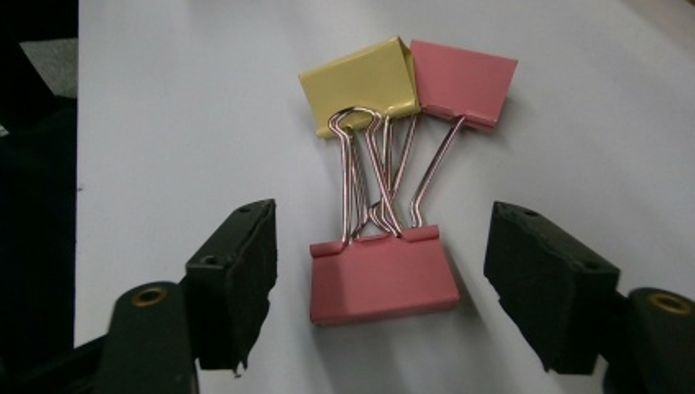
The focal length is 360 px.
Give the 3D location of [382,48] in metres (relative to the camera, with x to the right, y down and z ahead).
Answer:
(0.013, -0.053, 0.127)

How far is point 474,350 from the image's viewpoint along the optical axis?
107mm

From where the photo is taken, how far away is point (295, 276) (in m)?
0.13

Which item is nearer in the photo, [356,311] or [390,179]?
[356,311]

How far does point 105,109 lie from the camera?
182mm

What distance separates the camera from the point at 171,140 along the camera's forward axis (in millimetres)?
166

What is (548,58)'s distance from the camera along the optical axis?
0.503 ft

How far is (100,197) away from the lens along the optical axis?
0.513 feet

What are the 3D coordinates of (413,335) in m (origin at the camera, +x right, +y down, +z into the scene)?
(0.021, 0.044, 0.112)

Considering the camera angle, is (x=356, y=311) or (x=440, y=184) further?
(x=440, y=184)

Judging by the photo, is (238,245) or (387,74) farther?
(387,74)

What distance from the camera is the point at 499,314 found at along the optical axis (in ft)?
0.36

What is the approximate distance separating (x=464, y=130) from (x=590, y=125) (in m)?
0.05

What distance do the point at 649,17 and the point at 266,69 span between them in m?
0.17

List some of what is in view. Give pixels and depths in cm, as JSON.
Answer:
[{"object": "yellow clip", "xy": [361, 81], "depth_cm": 13.3}, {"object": "pink binder clip", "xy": [382, 276], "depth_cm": 10.7}]

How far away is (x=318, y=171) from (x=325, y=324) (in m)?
0.06

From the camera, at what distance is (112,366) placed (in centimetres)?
4.7

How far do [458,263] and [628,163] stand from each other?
73mm
